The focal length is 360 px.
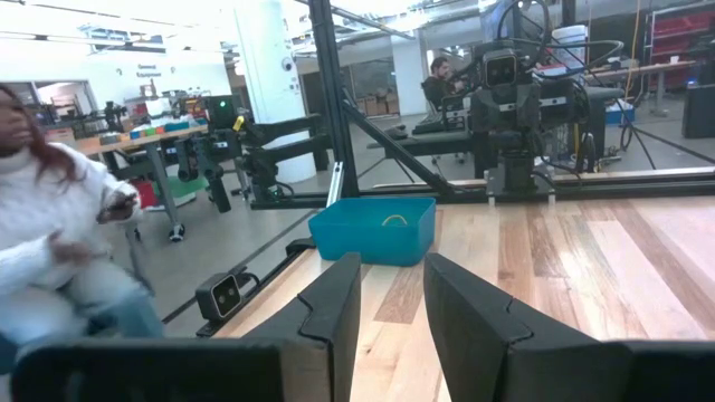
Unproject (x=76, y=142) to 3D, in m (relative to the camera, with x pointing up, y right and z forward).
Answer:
(0.445, -2.083, 2.647)

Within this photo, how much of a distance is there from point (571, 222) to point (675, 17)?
4570 millimetres

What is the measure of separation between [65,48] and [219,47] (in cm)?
160.3

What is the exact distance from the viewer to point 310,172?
13.675 ft

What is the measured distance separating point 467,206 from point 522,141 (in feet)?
0.52

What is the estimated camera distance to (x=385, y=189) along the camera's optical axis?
88.3 centimetres

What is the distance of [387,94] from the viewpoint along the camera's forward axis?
168.12 inches

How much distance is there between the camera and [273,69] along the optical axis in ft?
11.54

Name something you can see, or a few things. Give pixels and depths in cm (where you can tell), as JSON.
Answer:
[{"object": "seated person", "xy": [56, 223]}, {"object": "stand", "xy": [257, 145], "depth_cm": 83.8}]

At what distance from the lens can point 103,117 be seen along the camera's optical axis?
3.26 metres

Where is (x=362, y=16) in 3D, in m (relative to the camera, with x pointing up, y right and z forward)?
(2.109, 0.026, 4.092)

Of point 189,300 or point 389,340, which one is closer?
point 389,340

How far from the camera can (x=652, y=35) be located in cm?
373.3

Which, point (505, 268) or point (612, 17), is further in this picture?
point (612, 17)

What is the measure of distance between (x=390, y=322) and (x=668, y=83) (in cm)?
487.1

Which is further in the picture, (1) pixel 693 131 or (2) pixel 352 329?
(1) pixel 693 131

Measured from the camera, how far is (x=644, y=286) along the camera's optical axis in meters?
0.40

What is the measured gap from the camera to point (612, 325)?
0.35 metres
